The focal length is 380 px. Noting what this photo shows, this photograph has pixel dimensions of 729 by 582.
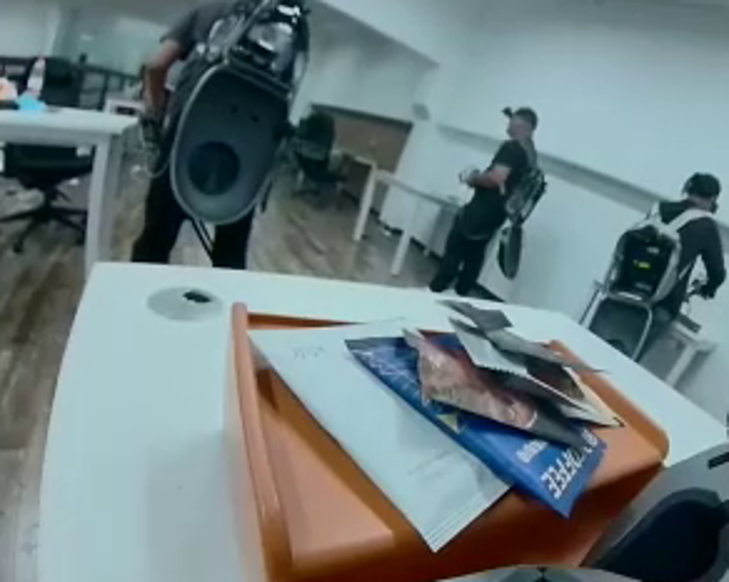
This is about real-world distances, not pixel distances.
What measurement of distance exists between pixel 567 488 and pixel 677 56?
3.429 meters

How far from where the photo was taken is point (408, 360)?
174mm

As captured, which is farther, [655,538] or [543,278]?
[543,278]

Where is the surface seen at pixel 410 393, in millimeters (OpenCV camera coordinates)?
(17, 41, 153)

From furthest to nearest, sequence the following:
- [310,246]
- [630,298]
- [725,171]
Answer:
[310,246], [725,171], [630,298]

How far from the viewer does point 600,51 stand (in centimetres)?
266.1

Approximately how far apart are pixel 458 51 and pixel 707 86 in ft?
9.647

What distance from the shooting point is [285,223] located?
3866 millimetres

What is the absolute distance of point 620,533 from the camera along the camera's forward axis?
126 millimetres

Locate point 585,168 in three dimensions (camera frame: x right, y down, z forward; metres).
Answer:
(1.644, -1.073, 2.696)

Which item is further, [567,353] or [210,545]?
[567,353]

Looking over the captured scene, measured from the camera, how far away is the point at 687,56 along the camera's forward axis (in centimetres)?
199.4

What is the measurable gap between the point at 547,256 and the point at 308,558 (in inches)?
128.10

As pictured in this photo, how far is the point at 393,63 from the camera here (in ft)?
15.960

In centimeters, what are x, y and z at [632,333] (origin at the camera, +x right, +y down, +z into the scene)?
(123.2, 15.4, 146.9)

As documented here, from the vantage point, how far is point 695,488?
4.09 inches

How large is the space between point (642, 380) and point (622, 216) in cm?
245.7

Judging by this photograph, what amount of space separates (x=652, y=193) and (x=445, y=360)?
9.452ft

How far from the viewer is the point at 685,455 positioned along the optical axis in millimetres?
297

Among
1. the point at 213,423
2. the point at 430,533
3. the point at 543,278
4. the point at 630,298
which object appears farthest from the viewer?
the point at 543,278

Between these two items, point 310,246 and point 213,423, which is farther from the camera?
point 310,246

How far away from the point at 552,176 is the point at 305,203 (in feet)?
9.623

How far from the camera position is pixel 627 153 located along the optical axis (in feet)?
7.789
